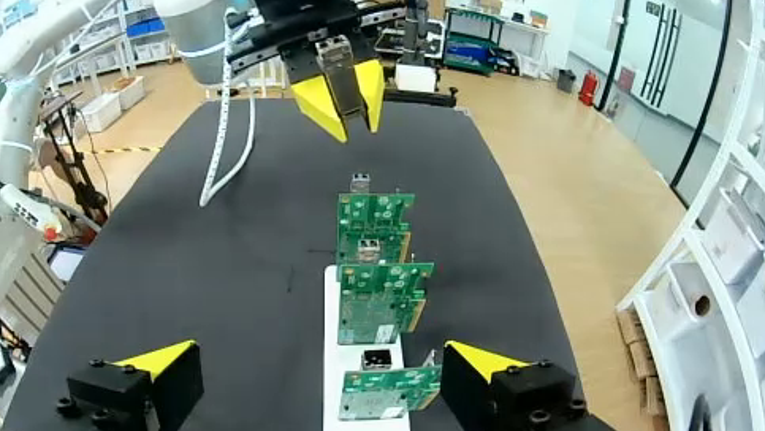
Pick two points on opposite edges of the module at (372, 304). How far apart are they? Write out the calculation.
True size ≈ 6.6 cm
Opposite edges: (341, 304), (423, 304)
Size in the image = 423 - 341 = 82 px
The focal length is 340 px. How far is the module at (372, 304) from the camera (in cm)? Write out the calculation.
Distance from the camera = focal length × true size / size in the image = 340 × 6.6 / 82 = 27.4 cm
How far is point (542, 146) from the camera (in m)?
2.166
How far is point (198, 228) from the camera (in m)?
0.455
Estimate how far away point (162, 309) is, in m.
0.355
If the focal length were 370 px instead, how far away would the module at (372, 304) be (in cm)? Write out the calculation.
Distance from the camera = focal length × true size / size in the image = 370 × 6.6 / 82 = 29.8 cm
